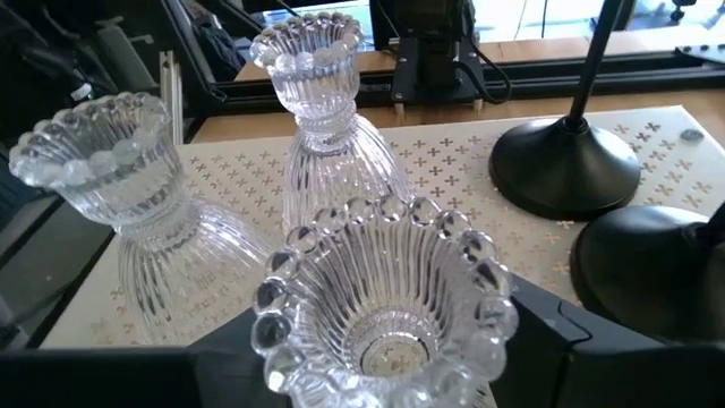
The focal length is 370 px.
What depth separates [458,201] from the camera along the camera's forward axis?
0.183m

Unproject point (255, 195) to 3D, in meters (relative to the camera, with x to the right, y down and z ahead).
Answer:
(-0.064, -0.005, 0.205)

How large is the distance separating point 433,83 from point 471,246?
1.556 ft

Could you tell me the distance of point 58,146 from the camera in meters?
0.096

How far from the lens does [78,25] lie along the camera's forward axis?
1.237 meters

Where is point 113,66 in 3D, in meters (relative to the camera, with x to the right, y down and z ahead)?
(-0.943, -0.509, 1.340)

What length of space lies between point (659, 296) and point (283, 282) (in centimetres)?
12.4

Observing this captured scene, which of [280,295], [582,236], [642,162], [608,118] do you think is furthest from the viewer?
[608,118]

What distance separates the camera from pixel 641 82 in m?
0.474

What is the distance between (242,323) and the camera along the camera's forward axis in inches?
2.55

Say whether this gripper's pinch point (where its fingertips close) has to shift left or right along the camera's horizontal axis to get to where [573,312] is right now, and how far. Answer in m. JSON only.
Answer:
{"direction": "right", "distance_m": 0.028}

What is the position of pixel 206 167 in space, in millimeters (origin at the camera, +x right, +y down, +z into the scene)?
(-102, -23, 229)

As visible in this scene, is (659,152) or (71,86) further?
(71,86)

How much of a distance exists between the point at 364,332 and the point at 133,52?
1.625 meters

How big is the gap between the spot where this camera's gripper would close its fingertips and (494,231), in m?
0.075

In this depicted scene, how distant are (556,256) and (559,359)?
10.5 centimetres

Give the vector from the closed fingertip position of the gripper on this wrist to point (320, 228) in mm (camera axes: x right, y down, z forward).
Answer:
(-22, -13, -26)

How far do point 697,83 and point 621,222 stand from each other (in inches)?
18.80

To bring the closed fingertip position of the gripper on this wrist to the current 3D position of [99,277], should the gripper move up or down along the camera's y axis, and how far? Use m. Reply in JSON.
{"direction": "down", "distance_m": 0.058}

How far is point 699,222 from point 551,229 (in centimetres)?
5.0

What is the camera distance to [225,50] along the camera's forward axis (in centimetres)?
142.2

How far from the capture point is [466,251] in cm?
7.6

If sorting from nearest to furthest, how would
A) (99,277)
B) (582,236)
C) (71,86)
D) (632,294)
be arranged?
1. (632,294)
2. (582,236)
3. (99,277)
4. (71,86)

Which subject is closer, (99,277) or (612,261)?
(612,261)

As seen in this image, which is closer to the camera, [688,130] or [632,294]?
[632,294]

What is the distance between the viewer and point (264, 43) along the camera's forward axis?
0.410 feet

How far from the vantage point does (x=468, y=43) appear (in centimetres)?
54.5
